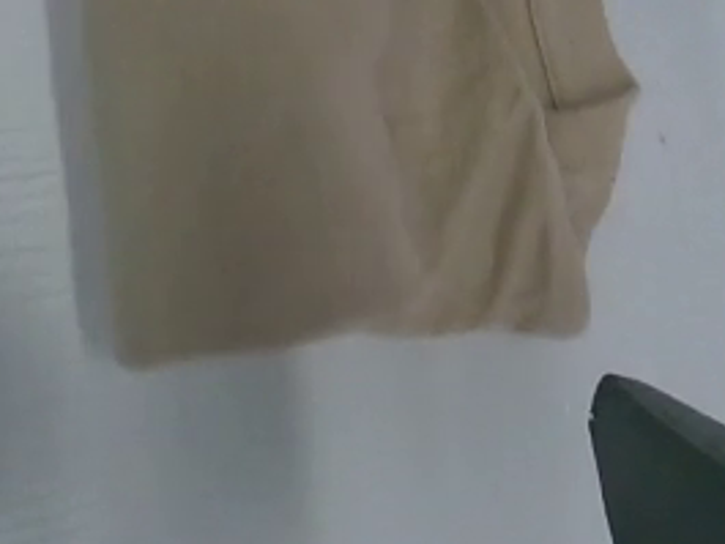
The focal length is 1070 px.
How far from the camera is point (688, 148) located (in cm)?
30.7

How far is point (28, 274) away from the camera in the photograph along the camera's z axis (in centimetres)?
23.2

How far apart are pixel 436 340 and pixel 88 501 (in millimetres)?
96

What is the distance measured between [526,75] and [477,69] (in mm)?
15

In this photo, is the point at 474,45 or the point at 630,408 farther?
the point at 474,45

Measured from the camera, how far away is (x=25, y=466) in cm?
23.2

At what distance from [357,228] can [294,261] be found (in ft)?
0.058

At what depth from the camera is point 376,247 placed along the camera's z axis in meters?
0.259

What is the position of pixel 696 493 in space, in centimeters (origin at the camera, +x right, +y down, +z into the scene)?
(3.6, 2.4, 11.7)

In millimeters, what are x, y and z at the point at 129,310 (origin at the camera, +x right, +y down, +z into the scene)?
(-53, 8, 240)

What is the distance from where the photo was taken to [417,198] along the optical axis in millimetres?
270

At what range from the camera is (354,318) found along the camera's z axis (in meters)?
0.258

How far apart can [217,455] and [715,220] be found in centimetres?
16.0

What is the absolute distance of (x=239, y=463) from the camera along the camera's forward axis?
0.254 metres

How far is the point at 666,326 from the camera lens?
30.4 centimetres

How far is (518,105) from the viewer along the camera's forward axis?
27.8 cm

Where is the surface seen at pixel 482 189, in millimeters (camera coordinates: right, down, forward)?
(31, -22, 277)

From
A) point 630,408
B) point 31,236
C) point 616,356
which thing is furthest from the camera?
point 616,356

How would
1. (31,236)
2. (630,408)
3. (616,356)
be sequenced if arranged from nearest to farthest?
(630,408), (31,236), (616,356)

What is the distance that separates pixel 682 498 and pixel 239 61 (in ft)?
0.520

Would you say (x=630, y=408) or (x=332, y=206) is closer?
(x=630, y=408)

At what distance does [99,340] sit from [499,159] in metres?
0.113

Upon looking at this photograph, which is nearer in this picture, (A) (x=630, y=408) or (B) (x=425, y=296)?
(A) (x=630, y=408)
